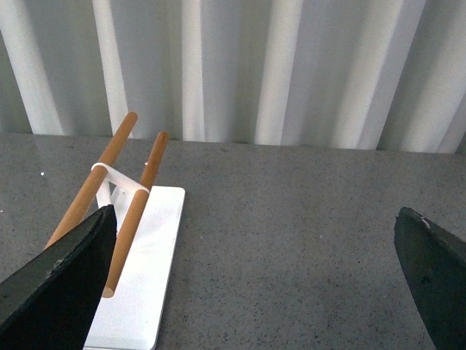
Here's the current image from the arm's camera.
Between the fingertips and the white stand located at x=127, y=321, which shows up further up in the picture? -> The fingertips are further up in the picture.
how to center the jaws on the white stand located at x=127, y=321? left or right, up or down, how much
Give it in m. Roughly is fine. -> Move the gripper 0.11m to the left and 0.27m down.
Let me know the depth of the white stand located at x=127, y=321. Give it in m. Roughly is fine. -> It's roughly 0.36m from the lens.
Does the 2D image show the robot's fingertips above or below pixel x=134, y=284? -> In the 2D image, the robot's fingertips are above pixel x=134, y=284.
